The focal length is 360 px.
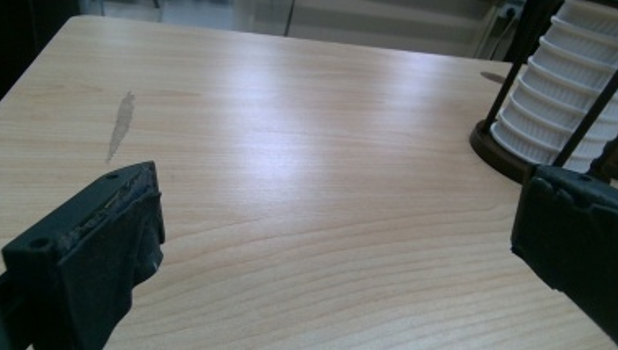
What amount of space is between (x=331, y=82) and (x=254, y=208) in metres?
0.215

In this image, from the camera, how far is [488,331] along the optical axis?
16.0cm

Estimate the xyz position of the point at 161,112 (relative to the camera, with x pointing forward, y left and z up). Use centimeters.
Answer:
(25.3, 10.7, 4.6)

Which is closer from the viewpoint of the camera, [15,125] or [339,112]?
[15,125]

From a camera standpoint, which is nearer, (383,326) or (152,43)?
(383,326)

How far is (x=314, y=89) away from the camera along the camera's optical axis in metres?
0.346

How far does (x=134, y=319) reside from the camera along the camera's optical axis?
13.1 centimetres

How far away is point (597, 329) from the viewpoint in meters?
0.173

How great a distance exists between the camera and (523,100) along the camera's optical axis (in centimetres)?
27.6

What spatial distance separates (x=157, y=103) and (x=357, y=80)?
21.3cm

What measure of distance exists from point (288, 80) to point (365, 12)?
1403 millimetres

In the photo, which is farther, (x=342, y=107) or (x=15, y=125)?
(x=342, y=107)

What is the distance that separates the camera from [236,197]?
0.647ft

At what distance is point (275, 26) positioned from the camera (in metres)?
1.492

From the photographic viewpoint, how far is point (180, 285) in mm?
147

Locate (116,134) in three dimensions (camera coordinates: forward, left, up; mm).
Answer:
(221, 122, 25)

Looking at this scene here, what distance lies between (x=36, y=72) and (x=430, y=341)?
32.0cm

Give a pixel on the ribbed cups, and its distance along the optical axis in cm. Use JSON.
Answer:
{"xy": [576, 79], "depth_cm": 24.3}
